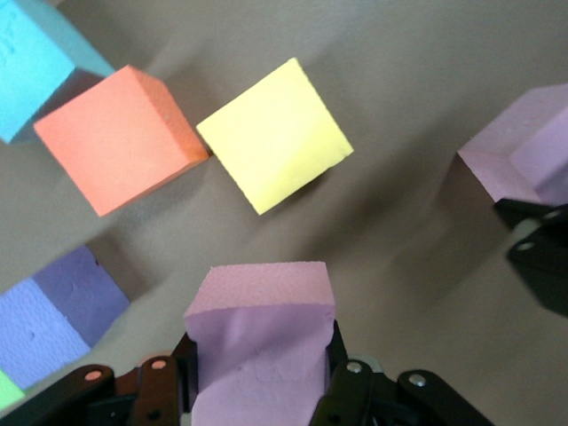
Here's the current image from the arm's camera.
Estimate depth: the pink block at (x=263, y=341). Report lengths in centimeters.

12.8cm

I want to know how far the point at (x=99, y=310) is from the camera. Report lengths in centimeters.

23.7cm

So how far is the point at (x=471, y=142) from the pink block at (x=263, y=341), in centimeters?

20.6cm

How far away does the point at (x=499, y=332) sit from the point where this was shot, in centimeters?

28.4cm

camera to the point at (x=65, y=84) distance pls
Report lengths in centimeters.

18.1cm

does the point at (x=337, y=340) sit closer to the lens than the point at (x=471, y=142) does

Yes

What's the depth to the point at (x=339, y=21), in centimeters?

22.6cm

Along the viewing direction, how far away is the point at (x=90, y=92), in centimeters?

17.9cm

